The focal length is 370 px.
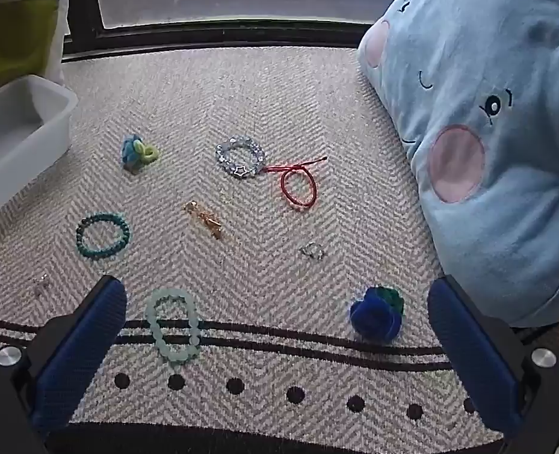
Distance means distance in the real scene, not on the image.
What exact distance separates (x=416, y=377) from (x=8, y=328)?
0.38 metres

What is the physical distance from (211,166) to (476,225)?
0.29m

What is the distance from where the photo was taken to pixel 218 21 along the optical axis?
640mm

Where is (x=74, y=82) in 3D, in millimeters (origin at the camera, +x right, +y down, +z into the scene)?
(-378, -256, 564)

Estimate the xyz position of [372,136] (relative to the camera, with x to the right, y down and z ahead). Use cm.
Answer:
(12.2, -11.7, 46.3)

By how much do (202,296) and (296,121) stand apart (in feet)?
0.90

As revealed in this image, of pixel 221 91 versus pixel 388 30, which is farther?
pixel 221 91

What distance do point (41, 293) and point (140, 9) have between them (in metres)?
0.60

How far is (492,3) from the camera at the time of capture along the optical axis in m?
0.24

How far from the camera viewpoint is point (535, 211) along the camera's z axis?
23.0cm

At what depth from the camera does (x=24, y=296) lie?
0.31 meters

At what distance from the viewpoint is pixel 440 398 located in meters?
0.26

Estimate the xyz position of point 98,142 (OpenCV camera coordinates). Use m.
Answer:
(-0.249, -0.110, 0.454)

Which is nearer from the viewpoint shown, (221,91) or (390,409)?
(390,409)

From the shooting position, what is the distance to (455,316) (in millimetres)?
95

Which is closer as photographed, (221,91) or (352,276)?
(352,276)

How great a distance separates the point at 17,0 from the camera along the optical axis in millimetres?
398

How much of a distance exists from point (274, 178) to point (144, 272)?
0.18 m

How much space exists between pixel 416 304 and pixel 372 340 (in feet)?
0.18

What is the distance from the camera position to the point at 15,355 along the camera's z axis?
0.07 metres

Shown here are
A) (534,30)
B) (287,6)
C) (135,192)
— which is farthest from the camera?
(287,6)

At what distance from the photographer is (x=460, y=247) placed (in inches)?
11.20

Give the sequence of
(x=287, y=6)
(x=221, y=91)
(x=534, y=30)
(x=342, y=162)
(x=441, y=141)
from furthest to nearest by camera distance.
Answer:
(x=287, y=6) → (x=221, y=91) → (x=342, y=162) → (x=441, y=141) → (x=534, y=30)
